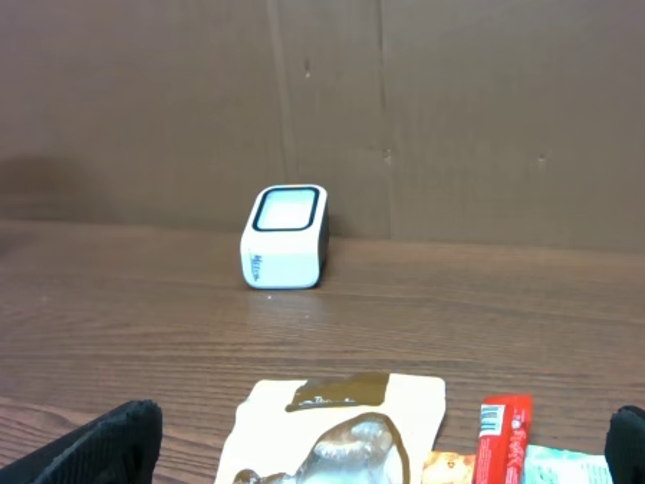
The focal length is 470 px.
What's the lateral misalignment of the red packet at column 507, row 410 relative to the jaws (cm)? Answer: 7.6 centimetres to the right
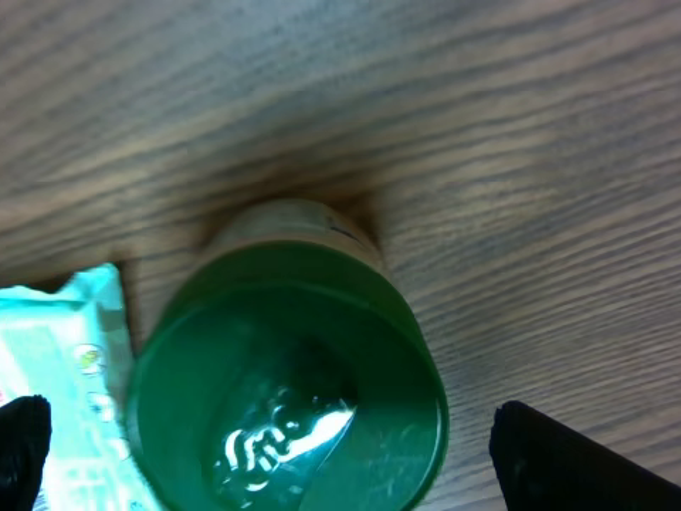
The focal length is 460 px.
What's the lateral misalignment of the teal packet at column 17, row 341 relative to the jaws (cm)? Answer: 8.6 centimetres to the left
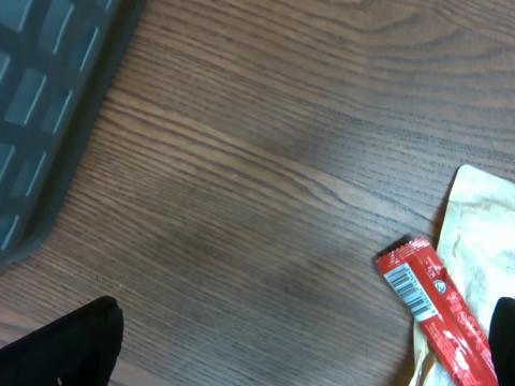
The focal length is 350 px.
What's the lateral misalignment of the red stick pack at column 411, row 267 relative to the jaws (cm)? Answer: 6.5 centimetres to the right
